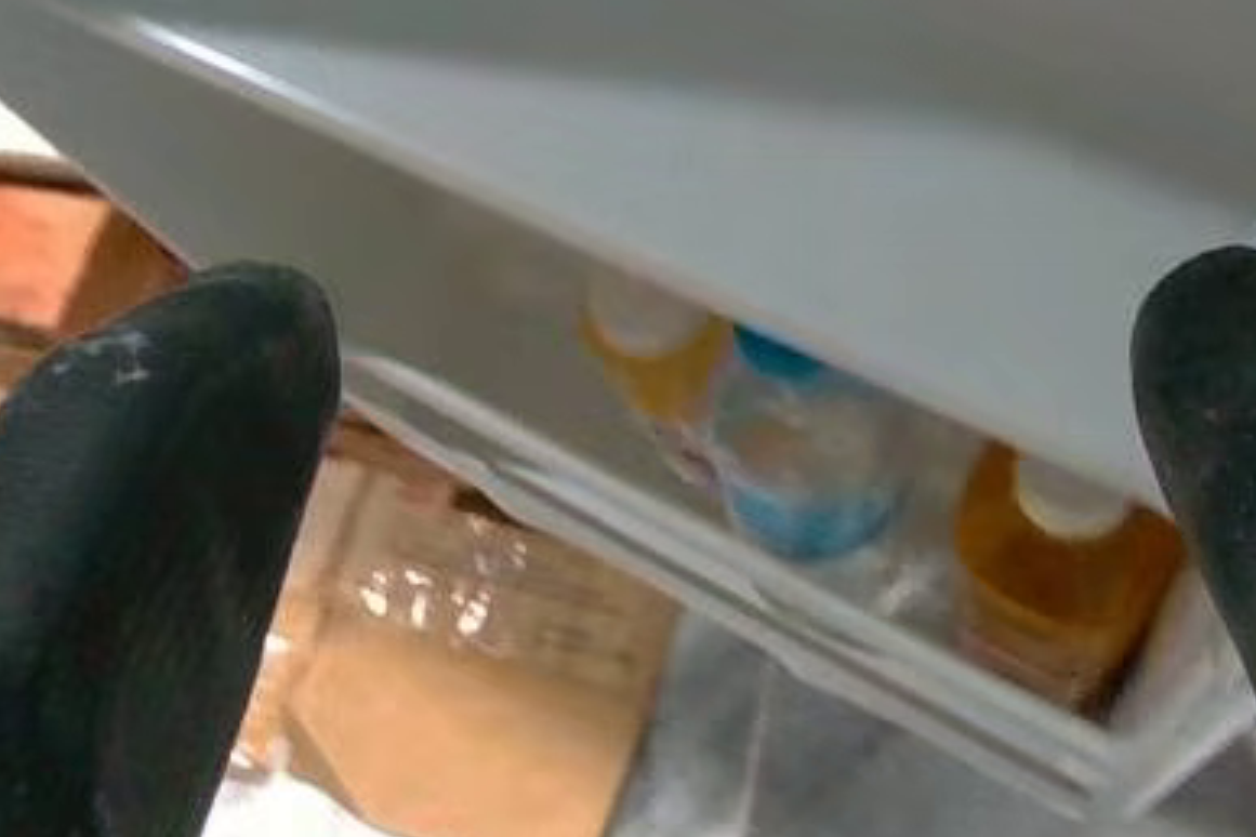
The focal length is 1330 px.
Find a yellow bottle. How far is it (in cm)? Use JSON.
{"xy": [660, 348], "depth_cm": 42.9}
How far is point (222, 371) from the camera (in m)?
0.08
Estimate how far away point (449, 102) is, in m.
0.28
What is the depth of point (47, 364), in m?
0.08
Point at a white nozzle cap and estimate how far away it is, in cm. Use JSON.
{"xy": [1079, 510], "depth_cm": 36.9}
